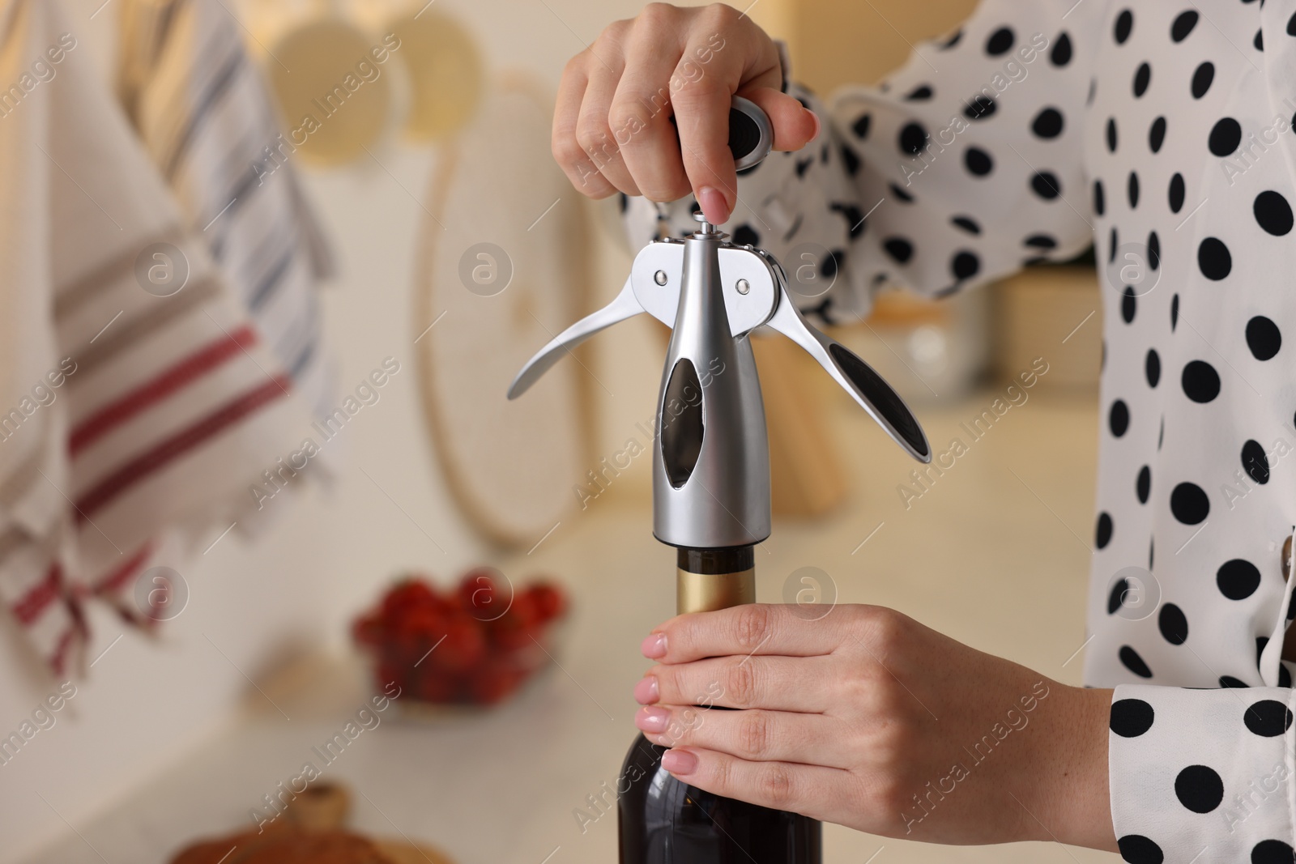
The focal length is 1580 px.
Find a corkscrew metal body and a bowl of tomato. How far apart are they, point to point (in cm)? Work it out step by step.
Corkscrew metal body: pixel (722, 375), depth ≈ 56.6 cm
Bowl of tomato: pixel (460, 637), depth ≈ 127.8 cm
Gap across the image ≈ 25.9 cm
Depth gap = 127.8 - 56.6 = 71.2 cm
Straight-line distance = √(gap across the image² + depth gap²) = √(25.9² + 71.2²) = 75.8 cm
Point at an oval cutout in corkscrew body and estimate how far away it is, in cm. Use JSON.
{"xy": [682, 423], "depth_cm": 57.0}
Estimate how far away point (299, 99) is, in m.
1.296
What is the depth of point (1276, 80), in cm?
67.6
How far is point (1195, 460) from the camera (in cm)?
71.9
